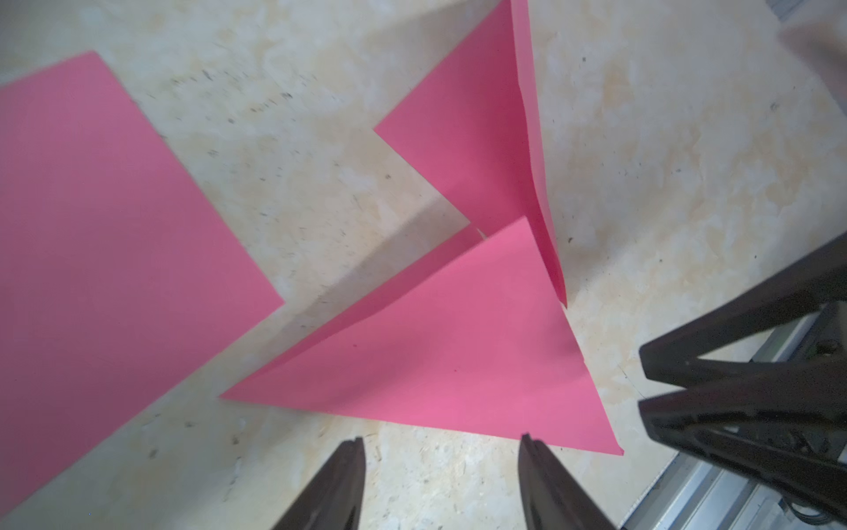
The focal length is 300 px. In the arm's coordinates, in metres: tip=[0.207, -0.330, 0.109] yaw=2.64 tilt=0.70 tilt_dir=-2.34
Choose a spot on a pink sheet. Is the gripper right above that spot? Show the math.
Pink sheet: at (466, 357)
Spot straight below the gripper: (397, 393)
Error right in the picture: about 0.045 m
Error up in the picture: about 0.020 m
Picture right, in the arm's axes = (cos(yaw), sin(yaw)) = (cos(2.64), sin(2.64)) = (-0.877, 0.481)
Picture up, in the arm's axes = (-sin(yaw), cos(yaw)) = (-0.481, -0.877)
Move = error right * picture right + error up * picture up = 0.045 * (-0.877, 0.481) + 0.020 * (-0.481, -0.877) = (-0.049, 0.004) m
Goal = tip + move = (0.207, -0.330) + (-0.049, 0.004) = (0.158, -0.326) m
Distance to move = sqrt((-0.049)^2 + 0.004^2) = 0.049 m
Lined up (within 0.02 m)? 0.049 >= 0.02, so no
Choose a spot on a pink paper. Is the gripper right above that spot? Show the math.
Pink paper: at (133, 285)
Spot straight below the gripper: (397, 393)
Error right in the picture: about -0.147 m
Error up in the picture: about 0.058 m
Picture right, in the arm's axes = (cos(yaw), sin(yaw)) = (cos(2.64), sin(2.64)) = (-0.877, 0.481)
Picture up, in the arm's axes = (-sin(yaw), cos(yaw)) = (-0.481, -0.877)
Move = error right * picture right + error up * picture up = -0.147 * (-0.877, 0.481) + 0.058 * (-0.481, -0.877) = (0.101, -0.122) m
Goal = tip + move = (0.207, -0.330) + (0.101, -0.122) = (0.308, -0.452) m
Distance to move = sqrt(0.101^2 + (-0.122)^2) = 0.158 m
Lined up (within 0.02 m)? 0.158 >= 0.02, so no
